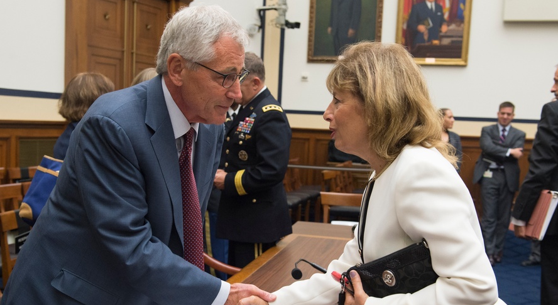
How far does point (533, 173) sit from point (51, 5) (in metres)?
4.58

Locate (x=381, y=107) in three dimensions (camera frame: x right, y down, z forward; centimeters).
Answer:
(24, -11, 125)

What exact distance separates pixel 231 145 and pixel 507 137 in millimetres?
4283

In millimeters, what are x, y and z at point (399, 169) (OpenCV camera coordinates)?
(269, 39, 1184)

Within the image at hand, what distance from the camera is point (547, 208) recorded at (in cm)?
331

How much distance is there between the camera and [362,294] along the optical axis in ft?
4.11

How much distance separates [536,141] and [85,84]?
2.75 m

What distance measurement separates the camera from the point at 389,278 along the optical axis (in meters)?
1.19

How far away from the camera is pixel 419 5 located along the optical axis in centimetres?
843

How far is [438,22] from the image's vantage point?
8413mm

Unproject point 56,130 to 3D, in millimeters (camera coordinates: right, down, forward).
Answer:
(-2286, -230, 5421)

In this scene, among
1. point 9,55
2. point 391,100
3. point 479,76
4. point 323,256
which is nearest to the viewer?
point 391,100

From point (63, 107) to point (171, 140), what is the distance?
4.78ft

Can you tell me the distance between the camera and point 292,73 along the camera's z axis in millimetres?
8958

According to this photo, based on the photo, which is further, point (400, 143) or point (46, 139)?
point (46, 139)

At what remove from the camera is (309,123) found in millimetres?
8946

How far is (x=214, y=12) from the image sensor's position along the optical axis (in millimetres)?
1455

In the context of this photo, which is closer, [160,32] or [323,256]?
[323,256]

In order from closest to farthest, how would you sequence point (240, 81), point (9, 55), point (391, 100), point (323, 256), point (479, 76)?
point (391, 100), point (240, 81), point (323, 256), point (9, 55), point (479, 76)

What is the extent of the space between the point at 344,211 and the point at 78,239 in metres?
4.59

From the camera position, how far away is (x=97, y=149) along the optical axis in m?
1.31

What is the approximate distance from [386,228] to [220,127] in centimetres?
81

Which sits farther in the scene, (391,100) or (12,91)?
(12,91)
